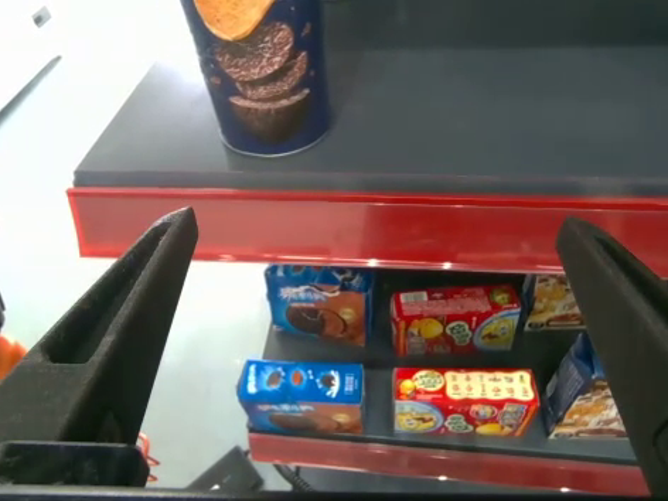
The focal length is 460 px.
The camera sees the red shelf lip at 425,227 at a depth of 0.236 m.
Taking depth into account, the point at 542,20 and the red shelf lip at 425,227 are 0.204 m apart.
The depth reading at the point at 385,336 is 0.609 m.
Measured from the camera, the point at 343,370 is 0.498 m away.
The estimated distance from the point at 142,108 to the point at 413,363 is 0.432 m.
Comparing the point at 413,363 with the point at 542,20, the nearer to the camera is the point at 542,20.
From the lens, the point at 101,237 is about 0.265 m away.
